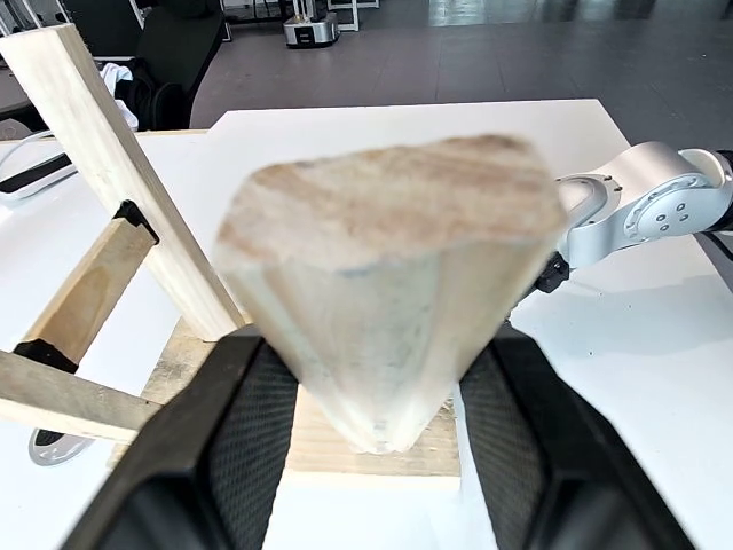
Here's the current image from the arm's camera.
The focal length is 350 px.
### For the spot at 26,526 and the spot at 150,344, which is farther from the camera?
spot at 150,344

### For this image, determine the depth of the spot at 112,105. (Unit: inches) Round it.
7

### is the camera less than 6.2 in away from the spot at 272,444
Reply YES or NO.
YES

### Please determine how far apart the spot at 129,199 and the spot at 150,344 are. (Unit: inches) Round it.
7

